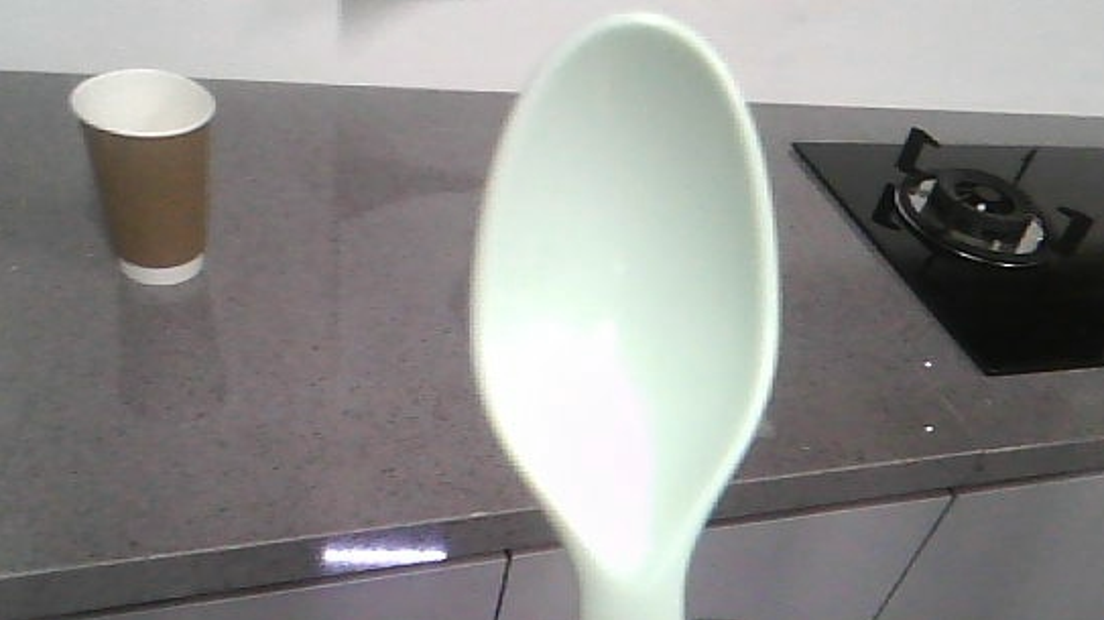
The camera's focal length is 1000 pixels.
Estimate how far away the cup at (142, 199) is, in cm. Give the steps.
Physical span: about 14.6 cm
Edge pixels: (142, 70), (142, 281)
Span in the image = 281 - 70 = 211 px
Distance = focal length * physical span / span in the image = 1000 * 14.6 / 211 = 69.2 cm
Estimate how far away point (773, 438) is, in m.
0.77
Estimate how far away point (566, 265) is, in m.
0.14
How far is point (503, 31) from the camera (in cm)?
104.6
